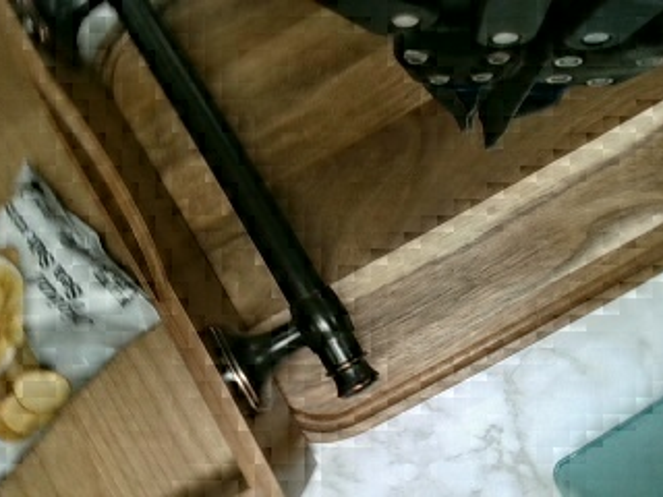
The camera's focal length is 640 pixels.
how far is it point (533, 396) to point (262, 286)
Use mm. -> 182 millimetres
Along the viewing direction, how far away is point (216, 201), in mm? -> 412 millimetres
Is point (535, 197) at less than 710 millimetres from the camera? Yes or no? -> yes
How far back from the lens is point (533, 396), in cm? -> 39.2 centimetres
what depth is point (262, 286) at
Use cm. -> 40.4 centimetres
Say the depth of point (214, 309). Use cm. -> 35.7 centimetres
